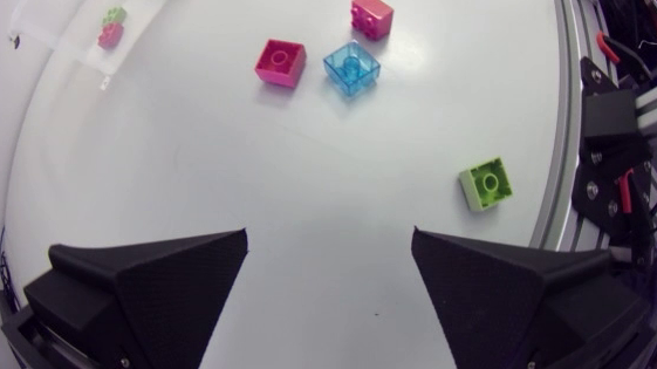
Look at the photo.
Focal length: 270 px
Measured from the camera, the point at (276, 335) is 19 centimeters away.
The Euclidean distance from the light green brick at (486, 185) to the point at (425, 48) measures 13 centimeters.
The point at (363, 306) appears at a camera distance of 19 centimeters.
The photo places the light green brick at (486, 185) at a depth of 18 centimeters.
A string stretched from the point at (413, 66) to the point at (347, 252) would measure 16 centimeters.
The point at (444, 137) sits 19 centimeters from the camera.
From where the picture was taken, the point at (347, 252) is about 19 centimeters away.
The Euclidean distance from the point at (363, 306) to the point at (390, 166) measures 11 centimeters.
